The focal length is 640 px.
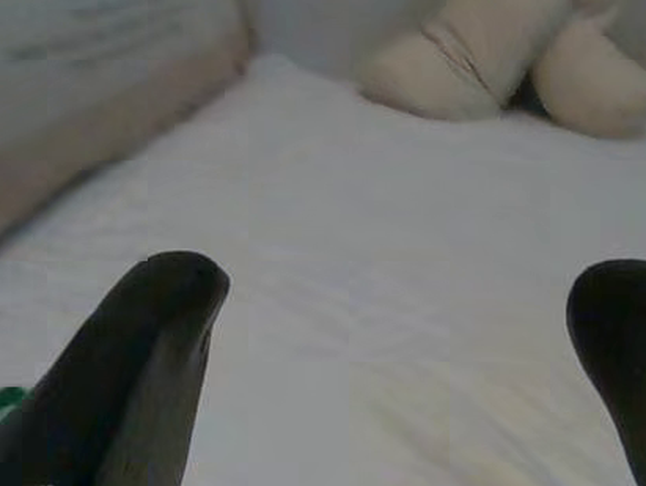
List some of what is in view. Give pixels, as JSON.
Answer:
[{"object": "green cap", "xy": [0, 403]}]

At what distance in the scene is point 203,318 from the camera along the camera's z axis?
95 mm

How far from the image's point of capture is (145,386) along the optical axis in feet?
0.230

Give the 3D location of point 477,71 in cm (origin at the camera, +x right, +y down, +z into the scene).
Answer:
(23.5, -26.2, 96.8)

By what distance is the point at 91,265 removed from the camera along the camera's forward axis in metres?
0.522

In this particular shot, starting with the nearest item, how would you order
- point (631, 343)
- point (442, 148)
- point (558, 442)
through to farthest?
1. point (631, 343)
2. point (558, 442)
3. point (442, 148)

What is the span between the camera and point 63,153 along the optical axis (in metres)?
0.578

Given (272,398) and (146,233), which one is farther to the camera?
(146,233)

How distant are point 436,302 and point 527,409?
0.127 meters

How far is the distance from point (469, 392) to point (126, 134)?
0.467 m

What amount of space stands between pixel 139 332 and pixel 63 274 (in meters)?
0.466

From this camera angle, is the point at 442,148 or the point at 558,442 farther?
the point at 442,148

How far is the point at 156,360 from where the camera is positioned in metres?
0.075

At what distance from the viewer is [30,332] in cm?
44.0

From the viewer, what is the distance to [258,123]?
2.851ft

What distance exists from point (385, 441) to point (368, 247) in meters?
0.241

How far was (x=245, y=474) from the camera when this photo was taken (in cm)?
34.6

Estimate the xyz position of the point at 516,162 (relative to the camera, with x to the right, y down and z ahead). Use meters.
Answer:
(0.249, -0.103, 0.819)
